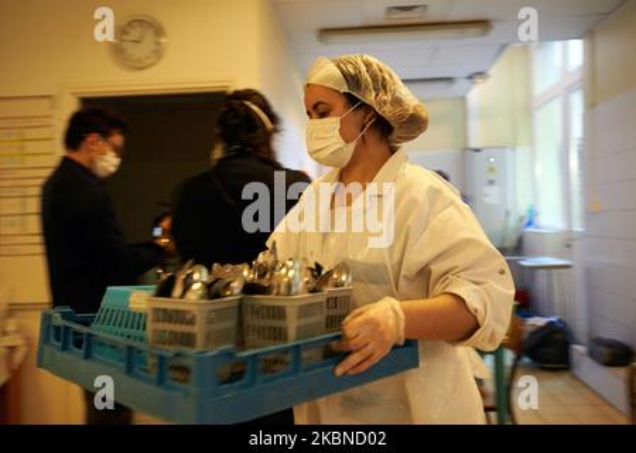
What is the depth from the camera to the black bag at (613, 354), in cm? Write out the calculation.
Edges: (587, 349), (633, 355)
Physical size across the view ≈ 28.3 cm
Apparent size = √((633 - 587)² + (355 - 349)²) = 46 px
Focal length ≈ 470 px
Distance = focal length × physical size / apparent size = 470 × 28.3 / 46 = 289.2 cm
